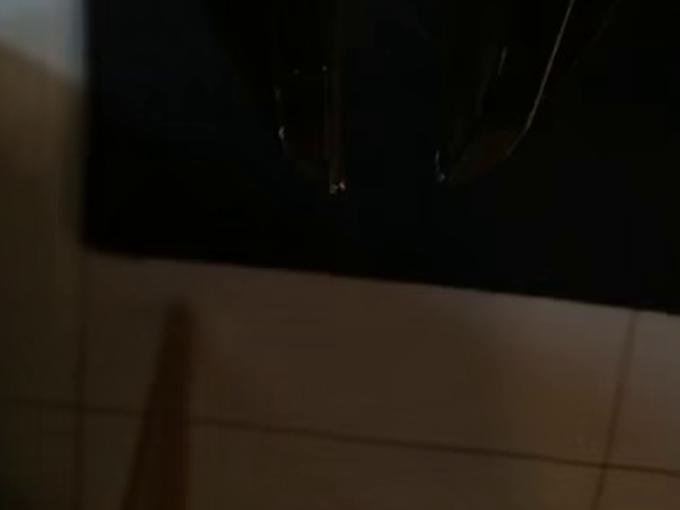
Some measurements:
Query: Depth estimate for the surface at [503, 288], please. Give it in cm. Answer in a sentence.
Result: The range from the camera to the surface at [503, 288] is 64.7 cm.
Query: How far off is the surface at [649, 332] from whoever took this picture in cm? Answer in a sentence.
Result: From the look of it, the surface at [649, 332] is 66.4 cm from the camera.
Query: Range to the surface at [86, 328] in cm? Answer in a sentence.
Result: The camera sees the surface at [86, 328] at a depth of 66.7 cm.
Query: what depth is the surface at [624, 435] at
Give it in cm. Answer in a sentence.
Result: The range from the camera to the surface at [624, 435] is 70.3 cm.
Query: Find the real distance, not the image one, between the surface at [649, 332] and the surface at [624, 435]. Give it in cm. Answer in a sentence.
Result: The surface at [649, 332] and the surface at [624, 435] are 11.6 cm apart.
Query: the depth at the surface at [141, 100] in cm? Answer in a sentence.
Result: Seen from the camera, the surface at [141, 100] lies at a depth of 59.5 cm.
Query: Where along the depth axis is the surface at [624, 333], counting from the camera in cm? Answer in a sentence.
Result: Along the camera's viewing axis, the surface at [624, 333] is 66.4 cm out.
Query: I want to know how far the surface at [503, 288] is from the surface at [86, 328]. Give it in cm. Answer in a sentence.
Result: A string stretched from the surface at [503, 288] to the surface at [86, 328] would measure 39.9 cm.
